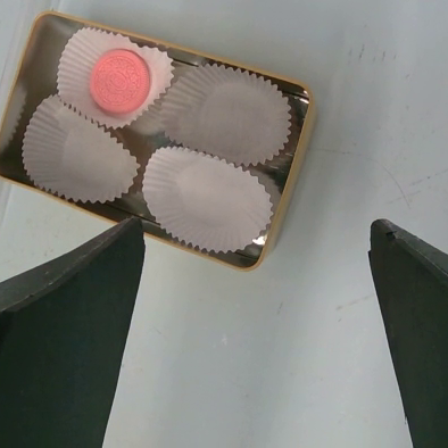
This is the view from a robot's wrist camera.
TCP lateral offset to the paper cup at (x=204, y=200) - 3.4 centimetres to the left
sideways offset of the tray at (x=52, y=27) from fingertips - 13.6 centimetres to the left
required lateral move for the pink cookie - Left
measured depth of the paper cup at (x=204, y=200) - 28.8 centimetres
